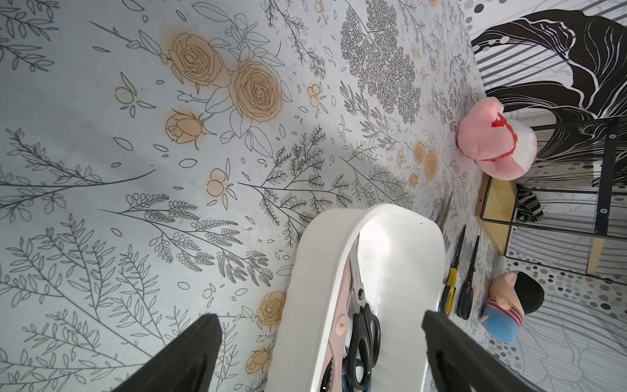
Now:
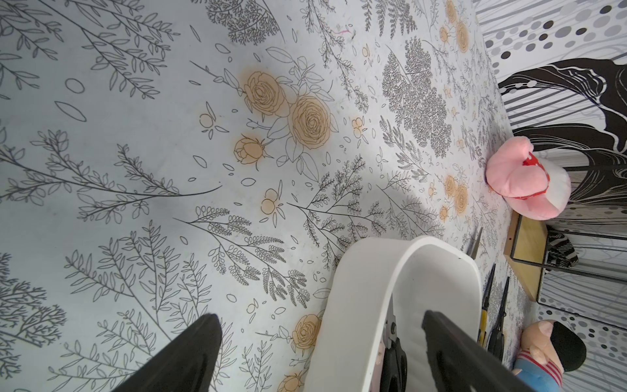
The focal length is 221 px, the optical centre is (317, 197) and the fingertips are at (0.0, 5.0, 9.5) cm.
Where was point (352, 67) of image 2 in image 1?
[303, 25]
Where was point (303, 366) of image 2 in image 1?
[271, 341]
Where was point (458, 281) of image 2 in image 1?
[422, 245]
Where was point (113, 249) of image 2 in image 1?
[26, 250]
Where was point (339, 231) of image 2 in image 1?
[300, 207]
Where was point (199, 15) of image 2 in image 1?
out of view
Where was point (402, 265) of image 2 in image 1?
[356, 234]
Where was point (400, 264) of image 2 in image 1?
[355, 234]
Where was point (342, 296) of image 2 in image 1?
[303, 272]
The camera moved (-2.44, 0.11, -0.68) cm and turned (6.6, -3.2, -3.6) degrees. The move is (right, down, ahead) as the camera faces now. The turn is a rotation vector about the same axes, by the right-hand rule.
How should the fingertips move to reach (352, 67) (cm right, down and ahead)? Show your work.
In image 1: (303, 25)
Lens distortion: small
Without the rotation = (303, 25) rotated by (-6.6, 3.2, 3.6) degrees = (325, 63)
Shift in x = 325 - 352 = -27 px
Pixels from centre = 325 - 317 = 8 px
Depth = (focal length * move right - pixels from centre * move ahead) / shift = (221 * (-2.44) - 8 * (-0.68)) / (-27) = (-539.24 - (-5.44)) / (-27) = -533.8 / (-27) = 19.8 cm
Right of the camera ~ 3.1 cm
Down from the camera ~ -10.9 cm
From the fingertips = (right, down, depth) - fingertips = (3.1, -10.9, 19.8) - (0.0, 5.0, 9.5) = (3.1, -15.9, 10.3) cm
Between the fingers? no
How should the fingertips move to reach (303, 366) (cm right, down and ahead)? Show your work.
In image 1: (271, 341)
Lens distortion: small
Without the rotation = (271, 341) rotated by (-6.6, 3.2, 3.6) degrees = (270, 375)
Shift in x = 270 - 303 = -33 px
Pixels from centre = 270 - 317 = -47 px
Depth = (focal length * move right - pixels from centre * move ahead) / shift = (221 * (-2.44) - (-47) * (-0.68)) / (-33) = (-539.24 - 31.96) / (-33) = -571.2 / (-33) = 17.3 cm
Right of the camera ~ -1.1 cm
Down from the camera ~ 12.4 cm
From the fingertips = (right, down, depth) - fingertips = (-1.1, 12.4, 17.3) - (0.0, 5.0, 9.5) = (-1.1, 7.4, 7.8) cm
Between the fingers? no
